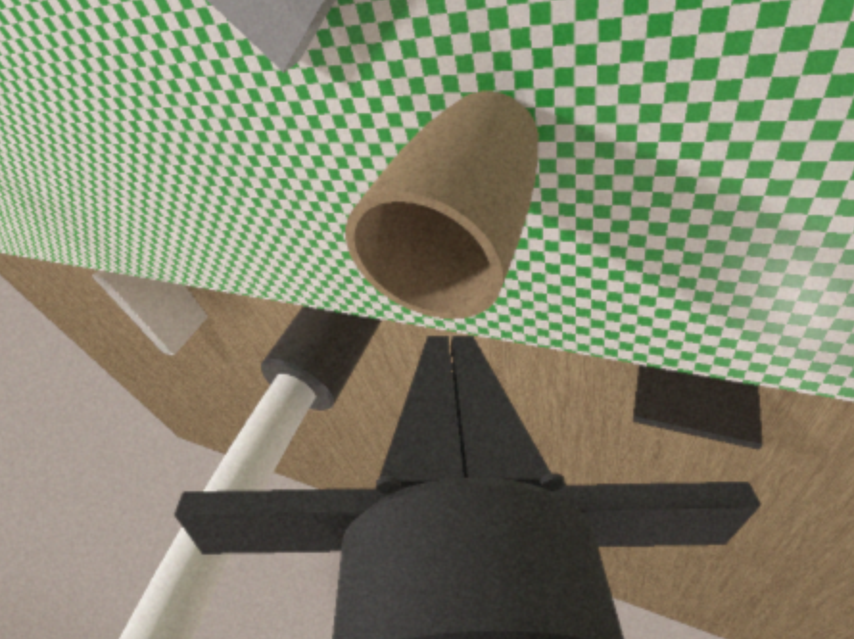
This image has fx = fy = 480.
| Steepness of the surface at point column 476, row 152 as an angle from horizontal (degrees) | 88 |
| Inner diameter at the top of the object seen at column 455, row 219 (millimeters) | 56 |
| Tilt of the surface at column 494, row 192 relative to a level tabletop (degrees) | 89 |
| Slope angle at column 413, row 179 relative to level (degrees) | 90 |
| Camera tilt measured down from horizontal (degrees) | 34 |
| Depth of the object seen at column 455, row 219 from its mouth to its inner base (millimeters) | 88 |
